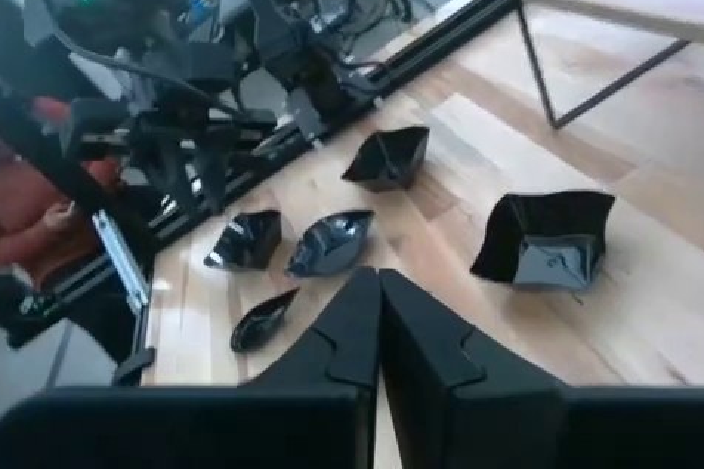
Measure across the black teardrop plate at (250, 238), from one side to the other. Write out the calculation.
True size ≈ 7.5 cm
Opposite edges: (219, 240), (280, 240)
Size in the image = 280 - 219 = 61 px
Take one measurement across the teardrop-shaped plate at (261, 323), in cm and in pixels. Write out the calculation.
True size ≈ 8.8 cm
Opposite edges: (234, 351), (295, 289)
Size in the image = √((295 - 234)² + (351 - 289)²) = 87 px
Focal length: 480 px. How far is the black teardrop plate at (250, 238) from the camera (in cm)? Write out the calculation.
Distance from the camera = focal length · true size / size in the image = 480 · 7.5 / 61 = 59.0 cm
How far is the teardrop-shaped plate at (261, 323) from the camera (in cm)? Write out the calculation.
Distance from the camera = focal length · true size / size in the image = 480 · 8.8 / 87 = 48.6 cm
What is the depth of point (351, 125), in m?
0.73
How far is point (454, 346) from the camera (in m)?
0.07
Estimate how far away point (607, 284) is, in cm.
34.0
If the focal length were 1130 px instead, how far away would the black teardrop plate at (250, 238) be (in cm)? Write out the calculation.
Distance from the camera = focal length · true size / size in the image = 1130 · 7.5 / 61 = 138.9 cm
